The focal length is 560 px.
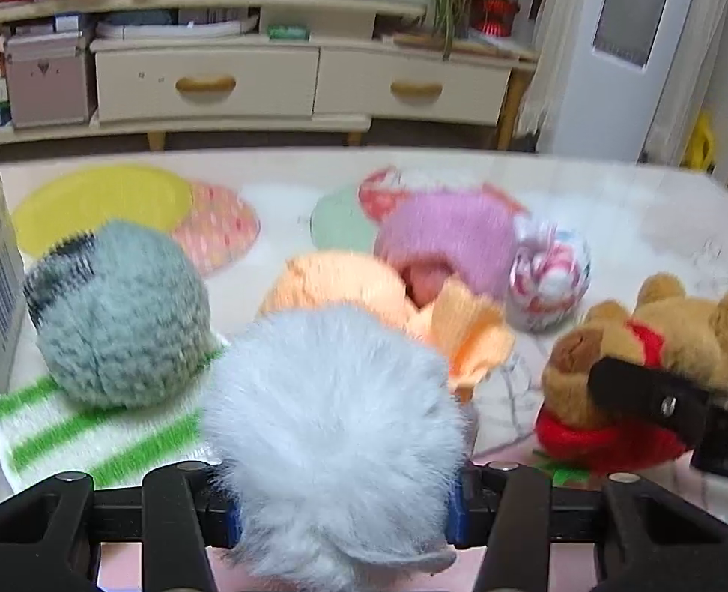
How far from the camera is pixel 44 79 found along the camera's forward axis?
38.57 inches

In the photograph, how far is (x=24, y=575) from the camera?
0.06 metres

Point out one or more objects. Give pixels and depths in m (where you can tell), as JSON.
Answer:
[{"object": "floral ball", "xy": [550, 274], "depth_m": 0.293}, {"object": "green-striped cloth", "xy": [93, 432], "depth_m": 0.207}, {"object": "orange cloth", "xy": [378, 297]}, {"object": "low cabinet", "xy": [206, 79], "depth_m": 1.122}, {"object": "grey-green knitted ball", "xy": [123, 319], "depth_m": 0.204}, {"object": "bear", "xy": [663, 364]}]

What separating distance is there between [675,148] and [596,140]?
0.703 ft

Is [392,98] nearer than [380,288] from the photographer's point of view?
No

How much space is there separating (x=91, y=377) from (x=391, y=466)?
145 millimetres

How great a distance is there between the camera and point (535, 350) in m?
0.29

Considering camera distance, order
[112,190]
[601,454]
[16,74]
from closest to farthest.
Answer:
[601,454]
[112,190]
[16,74]

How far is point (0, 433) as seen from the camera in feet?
0.64

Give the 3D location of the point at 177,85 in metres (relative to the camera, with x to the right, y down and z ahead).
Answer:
(-0.402, -0.463, 1.114)

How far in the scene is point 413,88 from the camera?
1221mm

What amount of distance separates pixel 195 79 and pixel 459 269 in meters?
1.07

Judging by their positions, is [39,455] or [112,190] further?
[112,190]

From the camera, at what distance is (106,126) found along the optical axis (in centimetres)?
113.3

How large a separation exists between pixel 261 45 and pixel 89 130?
0.43m

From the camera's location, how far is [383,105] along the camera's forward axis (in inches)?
48.79

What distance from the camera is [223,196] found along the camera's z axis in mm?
387

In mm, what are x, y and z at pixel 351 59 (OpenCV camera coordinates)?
(-26, -524, 1161)
